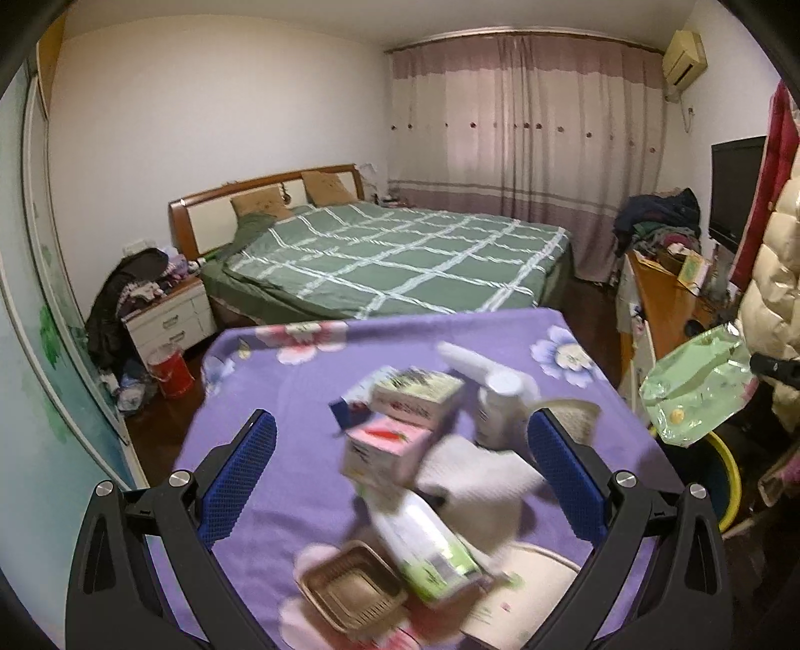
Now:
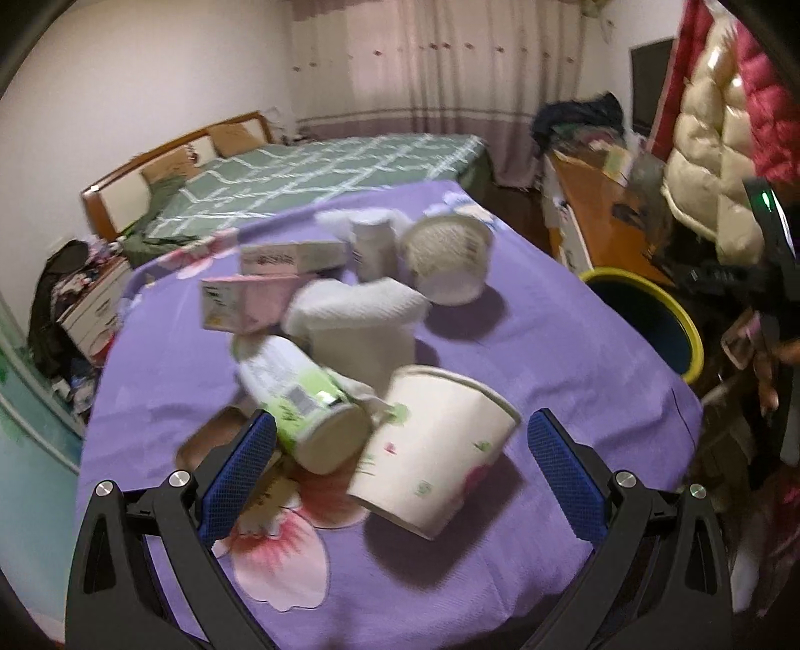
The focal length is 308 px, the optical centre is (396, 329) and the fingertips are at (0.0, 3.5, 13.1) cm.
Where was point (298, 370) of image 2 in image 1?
[438, 538]
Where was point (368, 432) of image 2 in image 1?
[483, 587]
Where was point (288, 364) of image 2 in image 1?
[429, 530]
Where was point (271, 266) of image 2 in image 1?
[405, 414]
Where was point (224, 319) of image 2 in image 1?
[368, 475]
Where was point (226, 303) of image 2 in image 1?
[373, 463]
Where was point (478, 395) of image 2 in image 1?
[570, 572]
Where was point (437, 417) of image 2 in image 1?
[541, 586]
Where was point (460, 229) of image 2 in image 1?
[580, 413]
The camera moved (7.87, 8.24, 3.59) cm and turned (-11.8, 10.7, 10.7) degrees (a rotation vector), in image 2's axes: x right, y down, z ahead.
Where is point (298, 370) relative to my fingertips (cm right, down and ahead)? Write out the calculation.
Match in image 1: (438, 538)
Lens distortion: too large to triangulate
Depth by eye ≈ 18.4 cm
Right of the camera ≈ -6.1 cm
Down from the camera ≈ 2.6 cm
Offset = (right, down, depth) - fingertips = (-6.1, 2.6, 18.4) - (0.0, 3.5, 13.1) = (-6.1, -0.9, 5.3) cm
Would the fingertips close on that exact spot? no
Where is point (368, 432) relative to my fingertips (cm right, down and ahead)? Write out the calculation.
Match in image 1: (483, 587)
Lens distortion: too large to triangulate
Depth by eye ≈ 18.7 cm
Right of the camera ≈ -1.8 cm
Down from the camera ≈ 6.5 cm
Offset = (right, down, depth) - fingertips = (-1.8, 6.5, 18.7) - (0.0, 3.5, 13.1) = (-1.8, 3.0, 5.6) cm
Would the fingertips close on that exact spot? no
